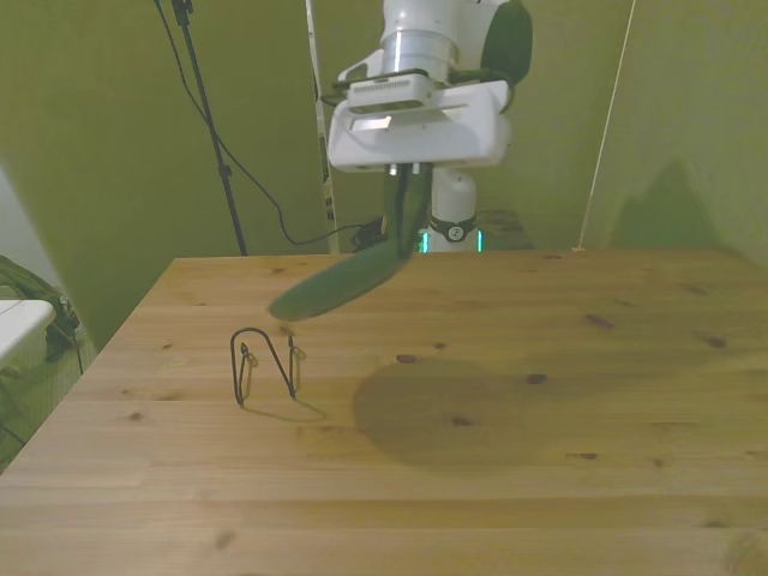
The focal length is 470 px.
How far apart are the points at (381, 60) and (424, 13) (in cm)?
6.1
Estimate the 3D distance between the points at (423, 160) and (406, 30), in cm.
12.8
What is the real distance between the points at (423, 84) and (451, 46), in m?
0.051
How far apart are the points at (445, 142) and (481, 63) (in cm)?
15.8
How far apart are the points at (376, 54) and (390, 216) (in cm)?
16.9
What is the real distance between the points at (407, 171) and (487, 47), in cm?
18.9
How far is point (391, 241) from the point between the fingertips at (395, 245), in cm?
1.1
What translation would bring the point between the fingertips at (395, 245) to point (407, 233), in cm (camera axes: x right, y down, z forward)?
1.3, -1.3, -0.1
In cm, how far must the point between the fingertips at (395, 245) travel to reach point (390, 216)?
3.1
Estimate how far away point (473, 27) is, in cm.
53.9
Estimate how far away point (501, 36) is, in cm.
53.3
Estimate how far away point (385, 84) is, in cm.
49.7
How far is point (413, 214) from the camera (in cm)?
50.3
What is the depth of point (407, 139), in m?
0.486
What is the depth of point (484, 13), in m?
0.541
